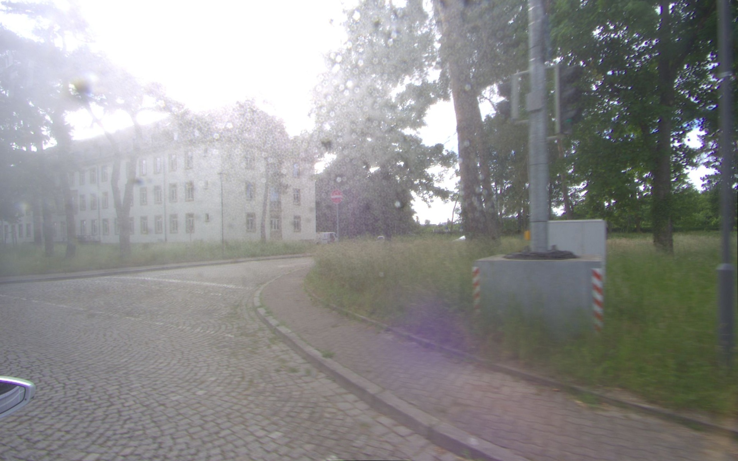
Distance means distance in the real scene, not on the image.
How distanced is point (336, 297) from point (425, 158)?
38.9 ft

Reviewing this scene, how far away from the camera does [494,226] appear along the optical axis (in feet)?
51.1

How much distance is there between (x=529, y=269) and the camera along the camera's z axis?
445 cm

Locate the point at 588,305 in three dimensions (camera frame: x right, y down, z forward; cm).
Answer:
(239, 72, 412)

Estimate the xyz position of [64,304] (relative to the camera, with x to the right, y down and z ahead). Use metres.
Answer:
(-7.18, 1.52, 8.88)

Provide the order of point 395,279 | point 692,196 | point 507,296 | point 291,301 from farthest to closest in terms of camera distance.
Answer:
point 692,196
point 291,301
point 395,279
point 507,296

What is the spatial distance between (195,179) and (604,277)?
45.2 meters

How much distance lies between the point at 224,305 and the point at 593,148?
14.1 metres

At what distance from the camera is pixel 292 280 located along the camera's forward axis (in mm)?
12835

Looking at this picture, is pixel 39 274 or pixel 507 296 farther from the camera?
pixel 39 274

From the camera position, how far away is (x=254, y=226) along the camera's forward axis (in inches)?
1768

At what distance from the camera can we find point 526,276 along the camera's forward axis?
449 cm

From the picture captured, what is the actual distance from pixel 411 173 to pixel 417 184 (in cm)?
312

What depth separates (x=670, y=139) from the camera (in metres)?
14.0

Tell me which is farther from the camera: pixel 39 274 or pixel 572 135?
pixel 39 274

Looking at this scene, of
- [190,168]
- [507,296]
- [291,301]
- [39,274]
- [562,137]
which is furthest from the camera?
[190,168]

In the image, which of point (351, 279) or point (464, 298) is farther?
point (351, 279)

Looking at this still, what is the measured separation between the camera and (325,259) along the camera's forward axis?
412 inches

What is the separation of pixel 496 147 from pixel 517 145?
0.48m

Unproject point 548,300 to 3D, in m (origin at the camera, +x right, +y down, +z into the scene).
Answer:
(2.02, 0.69, 4.27)

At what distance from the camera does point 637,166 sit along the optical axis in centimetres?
1628

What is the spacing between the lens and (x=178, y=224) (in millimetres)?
44293

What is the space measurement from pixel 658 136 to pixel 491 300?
12819mm
